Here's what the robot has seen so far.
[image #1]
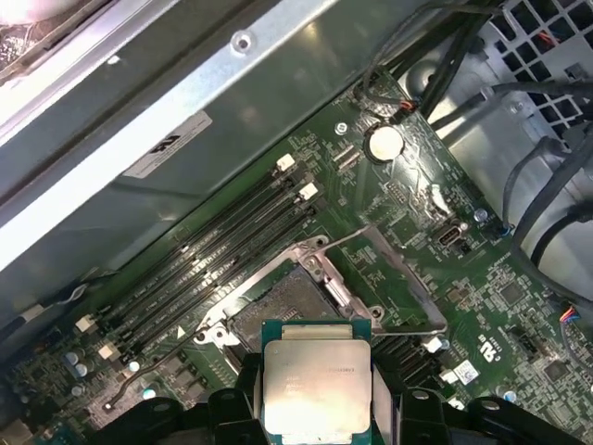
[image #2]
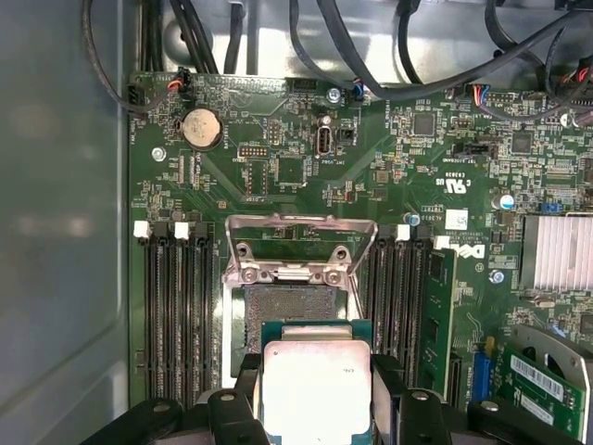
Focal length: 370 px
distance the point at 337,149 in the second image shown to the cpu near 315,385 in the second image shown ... 12.4 centimeters
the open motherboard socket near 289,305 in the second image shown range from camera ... 20.8 centimeters
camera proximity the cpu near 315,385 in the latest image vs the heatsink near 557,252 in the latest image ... the cpu
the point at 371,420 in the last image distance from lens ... 15.0 centimeters
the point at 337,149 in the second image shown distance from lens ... 20.6 centimeters
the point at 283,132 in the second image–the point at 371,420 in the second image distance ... 14.8 centimeters
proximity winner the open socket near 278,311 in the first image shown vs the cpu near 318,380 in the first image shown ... the cpu
